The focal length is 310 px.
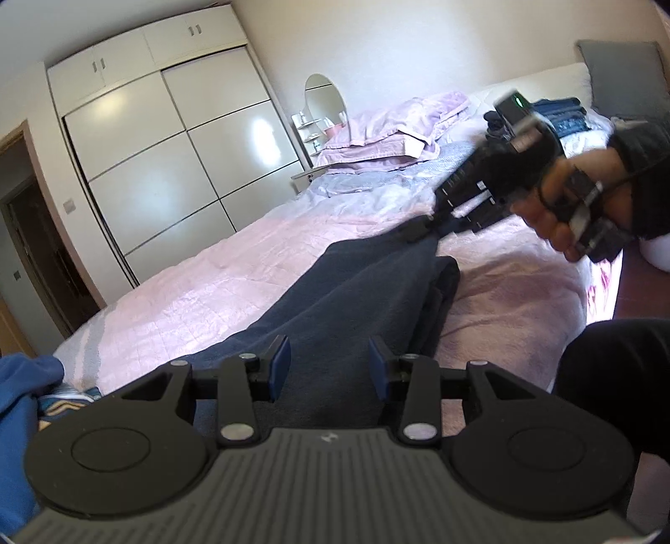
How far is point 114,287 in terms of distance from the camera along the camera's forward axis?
1.851 m

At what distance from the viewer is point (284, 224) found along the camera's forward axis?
1.165 meters

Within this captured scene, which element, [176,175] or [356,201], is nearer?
[356,201]

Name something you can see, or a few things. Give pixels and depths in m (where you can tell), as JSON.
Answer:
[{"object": "pink bed cover", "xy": [201, 293], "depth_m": 0.798}, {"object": "dark navy garment", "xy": [356, 301]}, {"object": "wardrobe", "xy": [168, 159], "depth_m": 1.982}]

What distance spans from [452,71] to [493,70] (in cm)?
22.6

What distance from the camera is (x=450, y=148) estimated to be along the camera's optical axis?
1.041m

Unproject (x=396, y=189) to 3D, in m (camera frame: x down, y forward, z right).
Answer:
(-0.243, 0.955, 0.207)

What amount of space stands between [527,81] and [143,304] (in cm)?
176.8

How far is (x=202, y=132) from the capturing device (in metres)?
2.095

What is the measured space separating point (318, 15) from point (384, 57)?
2.040 feet

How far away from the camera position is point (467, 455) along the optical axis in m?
0.051

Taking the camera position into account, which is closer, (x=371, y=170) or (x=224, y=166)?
(x=371, y=170)

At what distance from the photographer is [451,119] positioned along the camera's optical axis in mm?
1120

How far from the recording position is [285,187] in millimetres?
2505

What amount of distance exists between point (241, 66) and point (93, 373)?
2515 mm

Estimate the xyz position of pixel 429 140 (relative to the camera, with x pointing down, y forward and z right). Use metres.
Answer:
(-0.472, 1.066, 0.368)

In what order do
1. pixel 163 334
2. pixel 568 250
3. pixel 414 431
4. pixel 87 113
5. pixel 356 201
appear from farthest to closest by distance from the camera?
pixel 87 113
pixel 356 201
pixel 163 334
pixel 568 250
pixel 414 431

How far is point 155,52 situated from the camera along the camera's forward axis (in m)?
1.733
